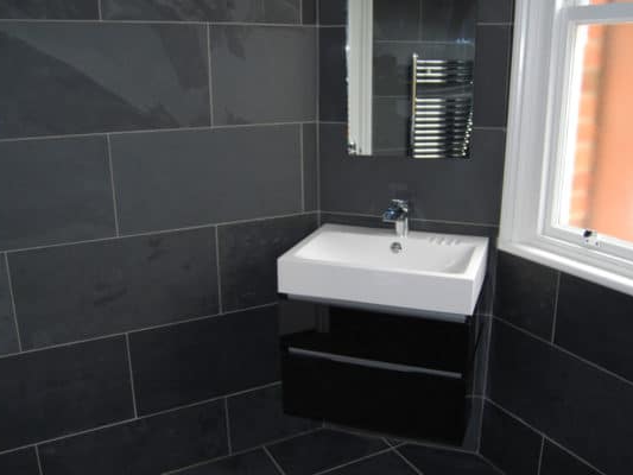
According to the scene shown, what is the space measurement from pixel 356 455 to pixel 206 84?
1554mm

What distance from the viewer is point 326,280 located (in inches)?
77.9

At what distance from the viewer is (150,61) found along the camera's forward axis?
203 cm

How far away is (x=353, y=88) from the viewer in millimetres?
2295

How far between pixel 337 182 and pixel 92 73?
3.20 ft

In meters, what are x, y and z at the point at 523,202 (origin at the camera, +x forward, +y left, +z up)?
(2.17, -0.72, 0.12)

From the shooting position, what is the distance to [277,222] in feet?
7.82

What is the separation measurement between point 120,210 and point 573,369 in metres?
1.57

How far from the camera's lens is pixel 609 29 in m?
1.89

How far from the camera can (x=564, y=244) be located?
6.80ft

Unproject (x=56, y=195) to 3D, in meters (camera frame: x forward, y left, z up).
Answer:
(2.00, 0.84, 0.14)

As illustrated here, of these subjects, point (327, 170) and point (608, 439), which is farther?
point (327, 170)

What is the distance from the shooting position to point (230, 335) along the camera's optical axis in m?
2.39

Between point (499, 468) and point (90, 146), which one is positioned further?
point (499, 468)

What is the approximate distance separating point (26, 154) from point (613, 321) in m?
1.85

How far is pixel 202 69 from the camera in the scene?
2.12 metres

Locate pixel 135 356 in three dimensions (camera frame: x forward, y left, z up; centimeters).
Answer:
(223, 65, -43)

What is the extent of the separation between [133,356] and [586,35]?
1865 mm

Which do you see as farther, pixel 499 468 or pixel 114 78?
pixel 499 468

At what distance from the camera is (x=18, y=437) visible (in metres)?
2.09

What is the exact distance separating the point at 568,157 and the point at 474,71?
428 mm
